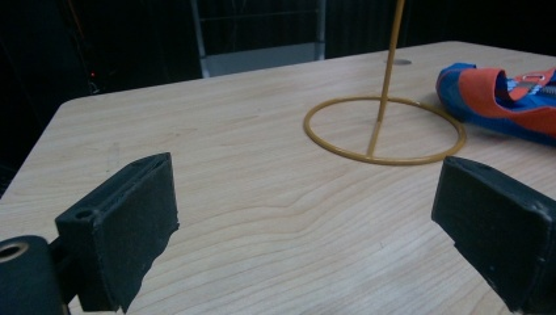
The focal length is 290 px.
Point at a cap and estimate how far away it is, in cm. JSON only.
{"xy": [497, 99], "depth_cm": 27.6}
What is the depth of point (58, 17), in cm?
105.1
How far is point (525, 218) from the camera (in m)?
0.063
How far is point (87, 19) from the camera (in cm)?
158.3
